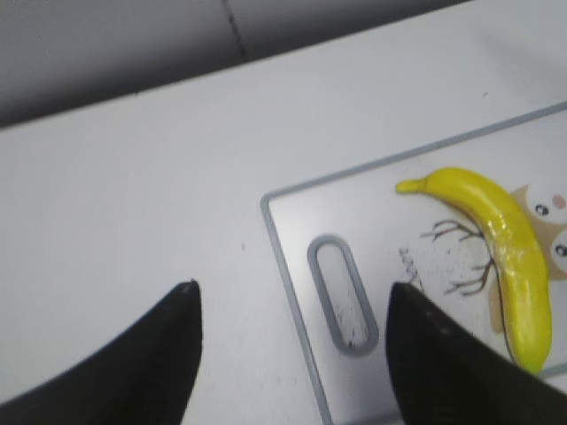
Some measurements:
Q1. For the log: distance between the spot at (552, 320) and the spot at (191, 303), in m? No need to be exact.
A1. 0.37 m.

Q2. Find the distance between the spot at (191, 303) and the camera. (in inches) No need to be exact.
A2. 4 in.

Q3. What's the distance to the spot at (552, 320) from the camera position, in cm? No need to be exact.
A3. 37 cm.

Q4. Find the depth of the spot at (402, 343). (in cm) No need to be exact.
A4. 11 cm.

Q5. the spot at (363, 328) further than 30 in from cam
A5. No.

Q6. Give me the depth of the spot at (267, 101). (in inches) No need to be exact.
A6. 17 in.

